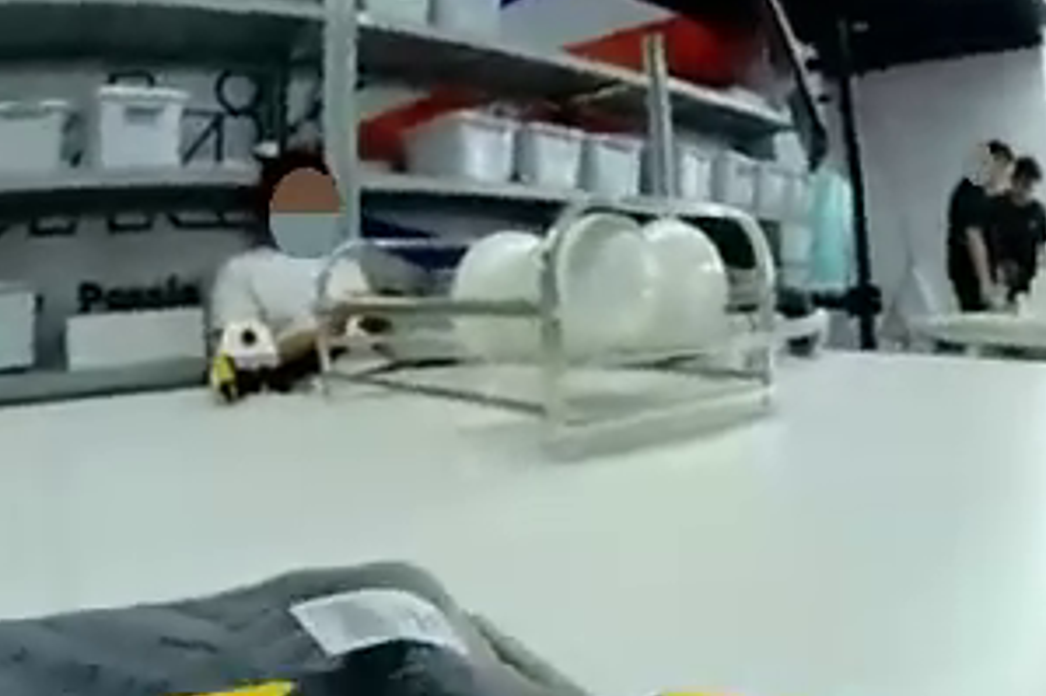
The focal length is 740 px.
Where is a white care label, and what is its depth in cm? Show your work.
Location: (341, 624)
Endpoints: (299, 620), (446, 620)
Apparent span = 446 - 299 = 147 px
Real span ~ 4.1 cm
Distance = focal length * real span / apparent span = 740 * 4.1 / 147 = 20.6 cm
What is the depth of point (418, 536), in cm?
35.2
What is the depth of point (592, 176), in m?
2.952
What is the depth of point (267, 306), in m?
1.767
